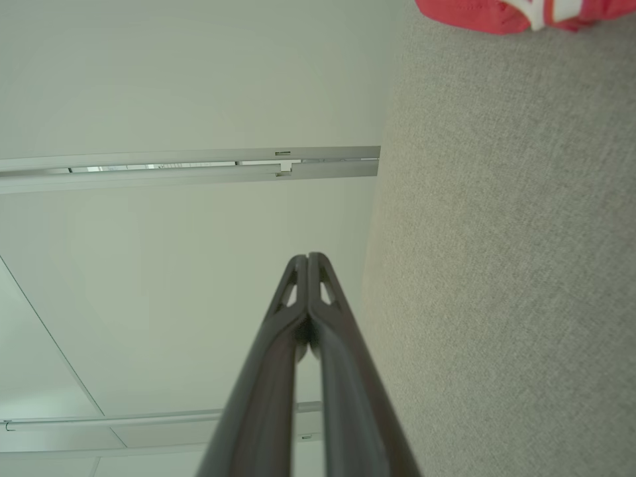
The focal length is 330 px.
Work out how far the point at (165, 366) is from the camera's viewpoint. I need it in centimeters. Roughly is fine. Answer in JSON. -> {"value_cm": 102}
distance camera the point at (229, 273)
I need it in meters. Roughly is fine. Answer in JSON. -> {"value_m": 0.86}
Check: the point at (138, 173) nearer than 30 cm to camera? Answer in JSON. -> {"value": false}
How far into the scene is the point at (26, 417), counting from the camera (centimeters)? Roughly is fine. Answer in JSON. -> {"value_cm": 108}
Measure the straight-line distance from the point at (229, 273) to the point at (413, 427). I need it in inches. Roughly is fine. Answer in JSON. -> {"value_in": 25}
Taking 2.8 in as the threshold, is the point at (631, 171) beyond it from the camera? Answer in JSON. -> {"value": true}
